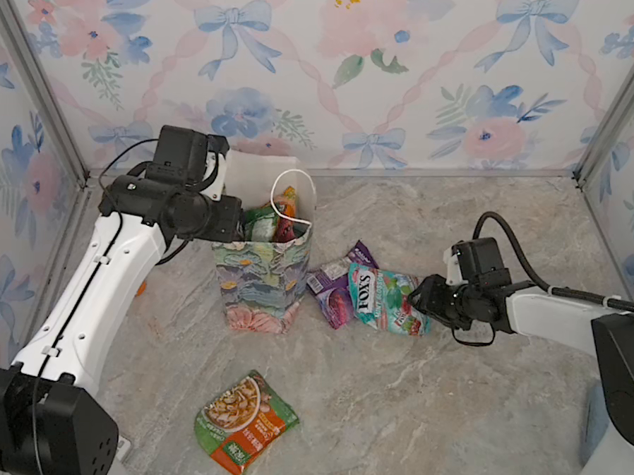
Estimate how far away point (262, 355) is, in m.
0.94
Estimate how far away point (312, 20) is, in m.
0.99
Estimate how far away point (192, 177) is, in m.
0.64
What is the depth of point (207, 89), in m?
1.10
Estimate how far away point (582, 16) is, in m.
0.98
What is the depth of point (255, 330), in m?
0.97
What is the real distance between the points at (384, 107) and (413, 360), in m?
0.53
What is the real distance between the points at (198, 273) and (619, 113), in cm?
93.3
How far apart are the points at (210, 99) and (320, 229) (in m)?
0.36
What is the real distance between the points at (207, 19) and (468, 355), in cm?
78.1
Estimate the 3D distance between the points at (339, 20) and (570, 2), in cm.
41.7
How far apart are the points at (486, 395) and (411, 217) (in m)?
0.41
